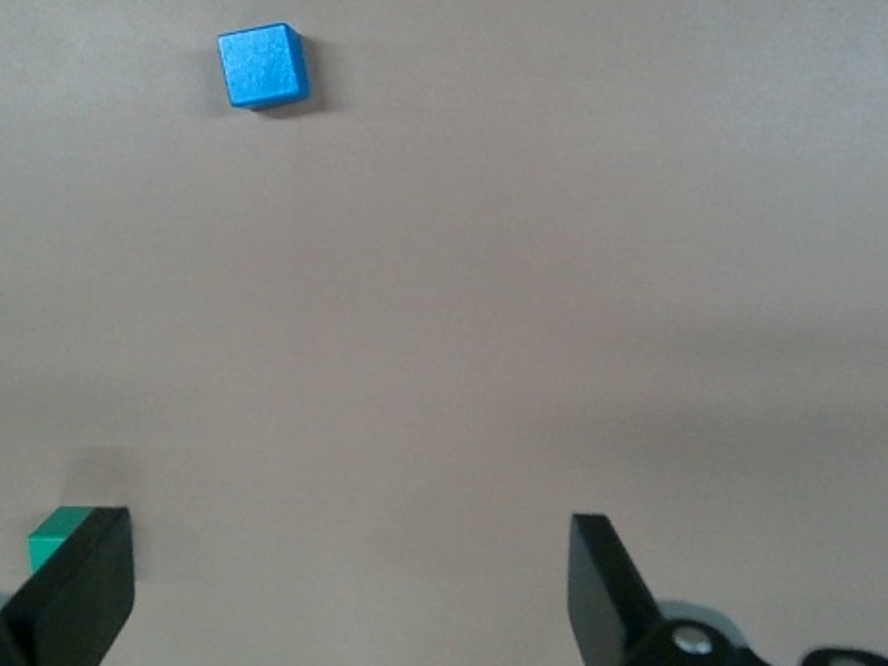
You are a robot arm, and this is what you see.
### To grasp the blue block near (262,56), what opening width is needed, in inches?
Around 2.2 in, I'd say.

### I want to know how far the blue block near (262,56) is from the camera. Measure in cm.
It's about 50.6 cm away.

